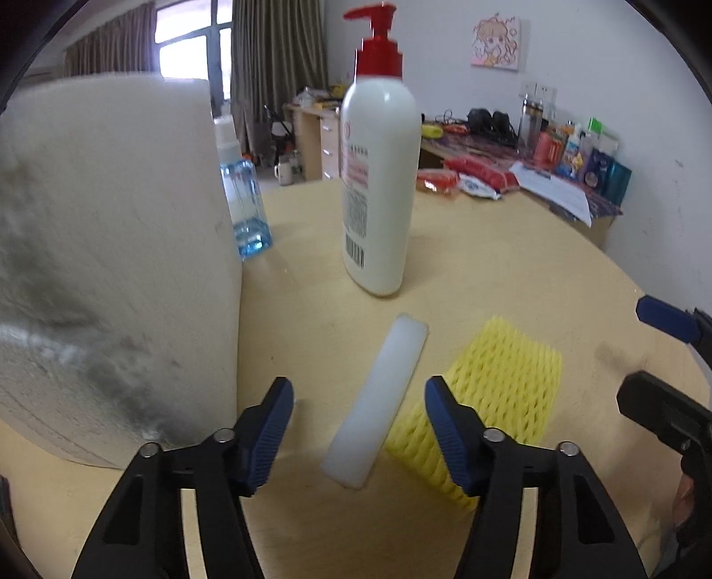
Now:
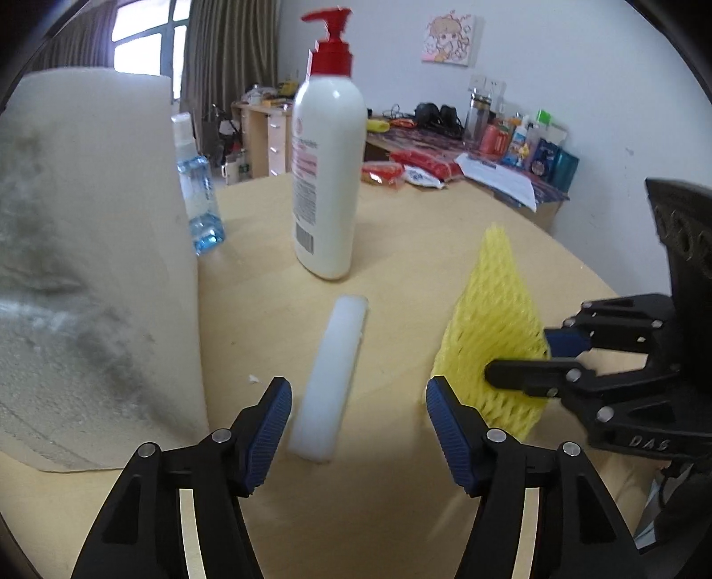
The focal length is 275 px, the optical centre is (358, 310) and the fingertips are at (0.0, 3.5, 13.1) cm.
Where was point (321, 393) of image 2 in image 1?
[362, 418]
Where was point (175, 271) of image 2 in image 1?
[212, 282]
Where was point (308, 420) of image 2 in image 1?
[344, 444]
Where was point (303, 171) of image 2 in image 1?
[353, 179]
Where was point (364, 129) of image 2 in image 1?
[418, 135]
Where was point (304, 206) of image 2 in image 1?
[354, 216]
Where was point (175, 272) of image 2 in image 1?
[211, 283]
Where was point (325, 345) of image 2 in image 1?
[370, 368]
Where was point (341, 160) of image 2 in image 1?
[392, 167]
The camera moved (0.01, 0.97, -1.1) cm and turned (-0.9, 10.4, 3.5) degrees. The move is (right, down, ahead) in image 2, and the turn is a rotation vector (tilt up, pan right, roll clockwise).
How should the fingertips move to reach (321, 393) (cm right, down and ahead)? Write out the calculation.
Same point in image 1: (362, 418)
Lens distortion: too large to triangulate
Depth: about 13.6 cm
Right of the camera: about -1.9 cm
Down from the camera: about 4.3 cm
Offset = (right, down, depth) - fingertips = (-1.9, 4.3, 13.6) - (0.0, 3.5, 13.1) = (-1.9, 0.8, 0.5) cm
Would closing now pinch that exact spot? yes
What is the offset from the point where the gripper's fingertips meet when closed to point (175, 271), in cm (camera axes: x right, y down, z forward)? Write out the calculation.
Same point in image 1: (212, 282)
Lens distortion: too large to triangulate
Depth: about 12.1 cm
Right of the camera: about -9.6 cm
Down from the camera: about -2.0 cm
Offset = (right, down, depth) - fingertips = (-9.6, -2.0, 12.1) - (0.0, 3.5, 13.1) = (-9.6, -5.5, -1.0) cm
Would closing now pinch that exact spot? no
